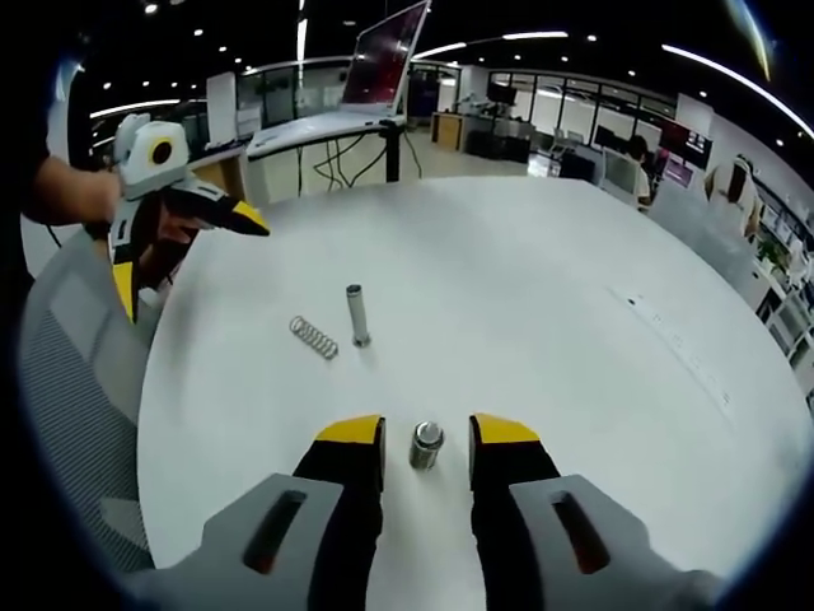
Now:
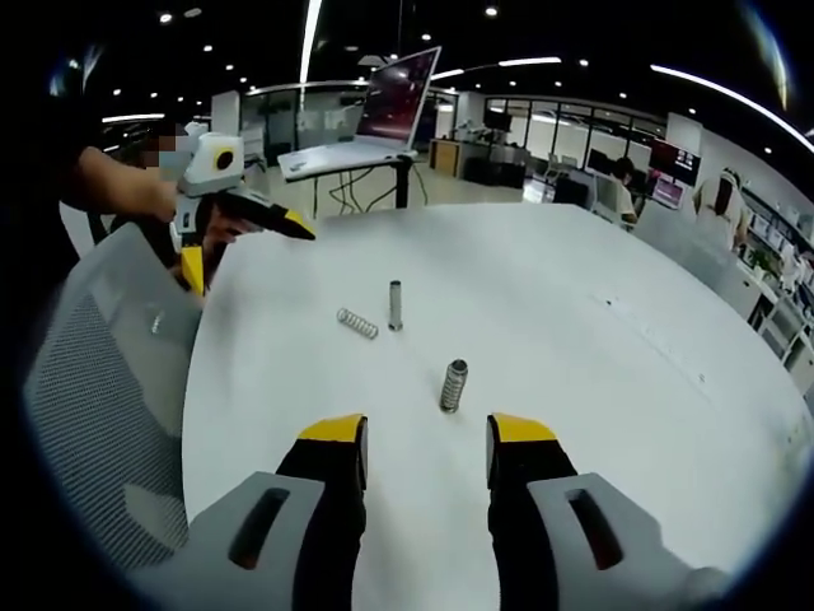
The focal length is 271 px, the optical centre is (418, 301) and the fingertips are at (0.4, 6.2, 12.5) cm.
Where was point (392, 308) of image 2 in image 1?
[354, 320]
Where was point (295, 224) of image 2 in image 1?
[245, 218]
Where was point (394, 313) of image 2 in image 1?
[358, 325]
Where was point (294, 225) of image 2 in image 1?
[244, 220]
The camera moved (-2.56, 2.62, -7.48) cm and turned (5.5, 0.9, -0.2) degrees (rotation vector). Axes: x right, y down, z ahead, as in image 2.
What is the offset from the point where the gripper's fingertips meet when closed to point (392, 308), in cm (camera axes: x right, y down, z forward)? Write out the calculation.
In image 1: (354, 320)
Lens distortion: small
Corrected for the turn = (354, 320) rotated by (-5.5, -0.9, 0.2) degrees = (349, 346)
Disparity in x = 349 - 392 = -43 px
Pixels from centre = 349 - 418 = -69 px
Depth = (focal length * move right - pixels from centre * move ahead) / disparity = (271 * (-2.56) - (-69) * (-7.48)) / (-43) = (-693.76 - 516.12) / (-43) = -1209.88 / (-43) = 28.1 cm
Right of the camera = (x - centre x) * depth / focal length = (392 - 418) * 28.1 / 271 = -2.7 cm
Down from the camera = (y - centre y) * depth / focal length = (308 - 301) * 28.1 / 271 = 0.7 cm
Offset = (right, down, depth) - fingertips = (-2.7, 0.7, 28.1) - (0.4, 6.2, 12.5) = (-3.1, -5.5, 15.6) cm
Between the fingers? no
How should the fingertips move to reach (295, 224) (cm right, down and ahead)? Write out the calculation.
In image 1: (245, 218)
Lens distortion: too large to triangulate
Depth ~ 27.8 cm
Right of the camera ~ -14.1 cm
Down from the camera ~ -8.8 cm
Offset = (right, down, depth) - fingertips = (-14.1, -8.8, 27.8) - (0.4, 6.2, 12.5) = (-14.5, -15.0, 15.3) cm
Between the fingers? no
